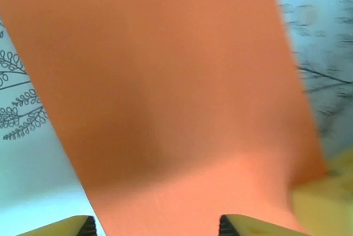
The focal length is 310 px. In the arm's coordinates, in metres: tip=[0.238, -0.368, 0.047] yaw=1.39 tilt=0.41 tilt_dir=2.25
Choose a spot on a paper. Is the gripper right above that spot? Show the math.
Paper: pixel (158, 99)
Spot straight below the gripper: (135, 188)
Error right in the image ≈ 0.011 m
Error up in the image ≈ 0.036 m
Image right, in the arm's axes = (cos(yaw), sin(yaw)) = (cos(1.39), sin(1.39)) = (0.180, 0.984)
Image up, in the arm's axes = (-sin(yaw), cos(yaw)) = (-0.984, 0.180)
Move = error right × image right + error up × image up = 0.011 × (0.180, 0.984) + 0.036 × (-0.984, 0.180) = (-0.033, 0.017) m
Target = tip + move = (0.238, -0.368) + (-0.033, 0.017) = (0.205, -0.351) m
Distance to move = √((-0.033)² + 0.017²) = 0.037 m
Lined up (within 0.02 m)? 0.037 ≥ 0.02, so no
